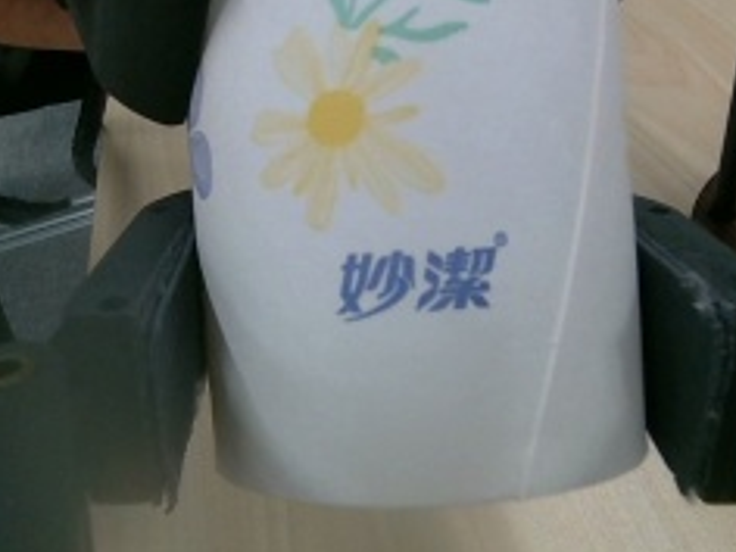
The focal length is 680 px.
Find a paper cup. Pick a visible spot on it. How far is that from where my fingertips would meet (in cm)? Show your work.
Where the fingertips would meet: pixel (398, 247), depth: about 11.2 cm
Paper cup: pixel (406, 135), depth: about 6.1 cm
Forward = object depth - fingertip depth = 6.1 - 11.2 = -5.1 cm
Right of the fingertips: about -0.3 cm
Down from the fingertips: about -1.4 cm
Distance = sqrt(forward^2 + right^2 + down^2) = sqrt((-5.1)^2 + (-0.3)^2 + (-1.4)^2) = 5.3 cm
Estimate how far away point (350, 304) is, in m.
0.063
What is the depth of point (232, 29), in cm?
6.5
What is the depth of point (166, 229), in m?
0.078
